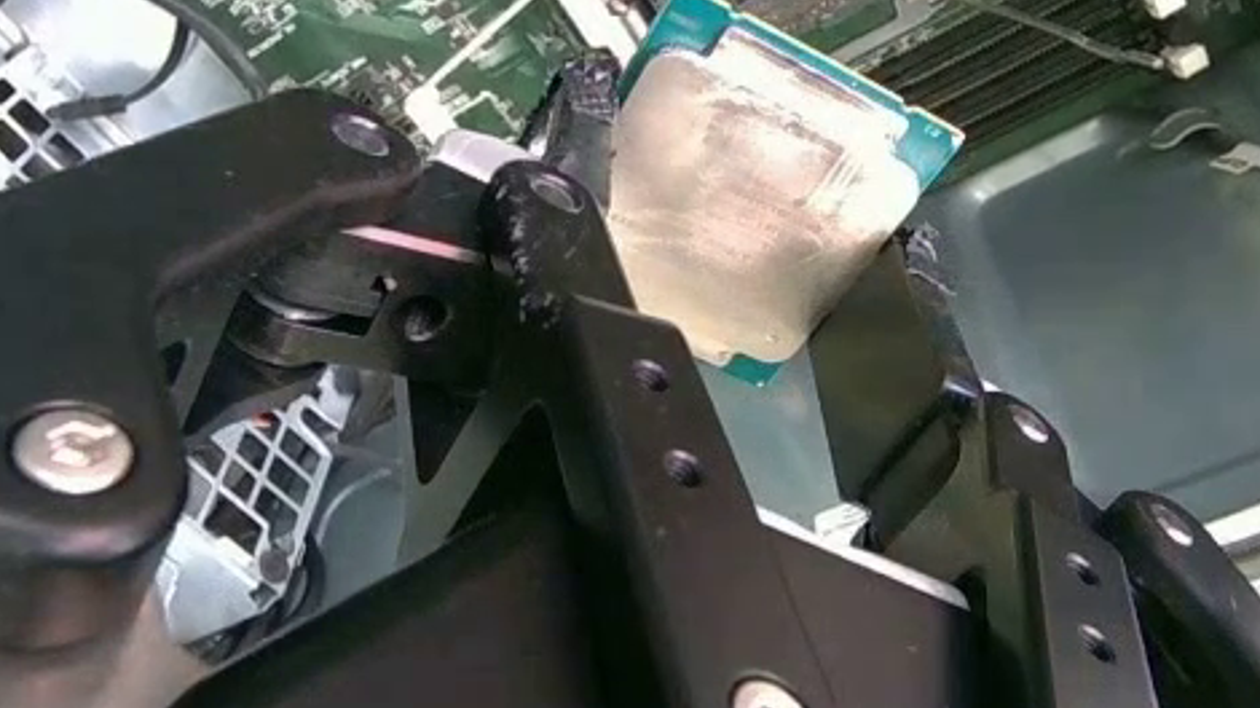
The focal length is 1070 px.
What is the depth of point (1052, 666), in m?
0.079
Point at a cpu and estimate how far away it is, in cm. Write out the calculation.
Position in the image: (757, 207)
Edge pixels: (615, 123), (863, 262)
Size in pixels = √((863 - 615)² + (262 - 123)²) = 284 px
True size ≈ 4.0 cm
Distance = focal length · true size / size in pixels = 1070 · 4.0 / 284 = 15.1 cm
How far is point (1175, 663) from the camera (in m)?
0.100
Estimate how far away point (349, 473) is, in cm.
38.8
